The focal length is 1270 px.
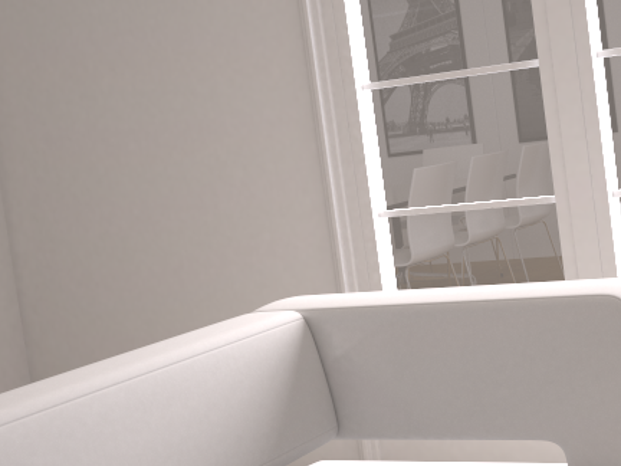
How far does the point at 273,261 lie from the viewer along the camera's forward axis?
431 cm

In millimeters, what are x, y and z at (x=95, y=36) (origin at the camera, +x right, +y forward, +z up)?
(-746, 4588, 689)

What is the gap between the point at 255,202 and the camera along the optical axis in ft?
14.2

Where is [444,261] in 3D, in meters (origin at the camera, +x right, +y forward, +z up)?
(0.42, 4.02, -0.09)

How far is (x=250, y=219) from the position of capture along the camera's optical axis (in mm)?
4339

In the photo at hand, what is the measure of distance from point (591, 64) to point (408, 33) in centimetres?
63

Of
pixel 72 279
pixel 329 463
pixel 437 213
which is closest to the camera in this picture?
pixel 329 463

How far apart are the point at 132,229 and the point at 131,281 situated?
19cm

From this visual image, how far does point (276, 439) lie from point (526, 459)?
1807 millimetres

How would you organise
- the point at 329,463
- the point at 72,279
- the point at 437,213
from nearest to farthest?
1. the point at 329,463
2. the point at 437,213
3. the point at 72,279

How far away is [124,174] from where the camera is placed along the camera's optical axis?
4.61m

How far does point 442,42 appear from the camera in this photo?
3912 millimetres

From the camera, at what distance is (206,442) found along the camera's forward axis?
2.13 m

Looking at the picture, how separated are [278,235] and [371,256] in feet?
1.18

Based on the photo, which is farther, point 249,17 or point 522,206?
point 249,17

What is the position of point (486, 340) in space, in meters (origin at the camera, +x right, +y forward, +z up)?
(0.31, 2.26, -0.19)

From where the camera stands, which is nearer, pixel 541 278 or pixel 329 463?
pixel 329 463

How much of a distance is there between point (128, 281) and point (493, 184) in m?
1.47

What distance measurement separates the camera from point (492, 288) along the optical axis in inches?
92.5

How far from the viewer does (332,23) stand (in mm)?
4058

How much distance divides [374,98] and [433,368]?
6.13 ft

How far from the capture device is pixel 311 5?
4.07m
